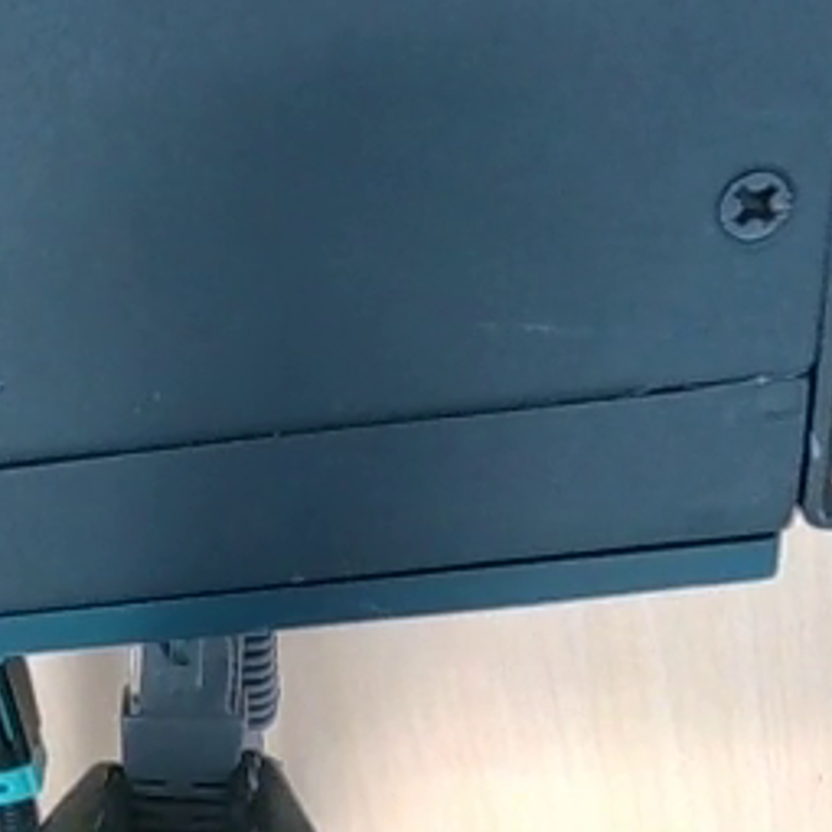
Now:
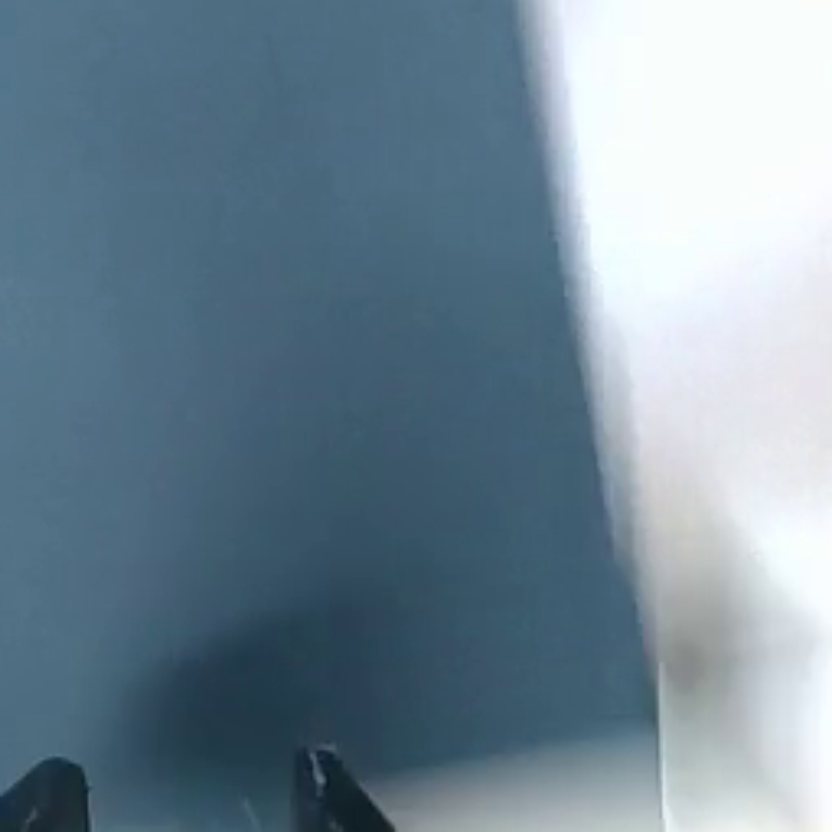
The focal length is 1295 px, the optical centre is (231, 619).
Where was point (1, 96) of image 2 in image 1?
out of view
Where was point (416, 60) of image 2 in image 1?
out of view
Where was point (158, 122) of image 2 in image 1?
out of view
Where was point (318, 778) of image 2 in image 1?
on the gripper
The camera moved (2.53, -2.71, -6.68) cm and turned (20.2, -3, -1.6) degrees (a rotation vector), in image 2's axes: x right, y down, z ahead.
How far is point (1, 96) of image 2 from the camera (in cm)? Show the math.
Same point in image 1: out of view, so can't triangulate
Depth by eye ≈ 15.2 cm
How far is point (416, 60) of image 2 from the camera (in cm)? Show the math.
Same point in image 1: out of view, so can't triangulate
Depth by eye ≈ 14.7 cm
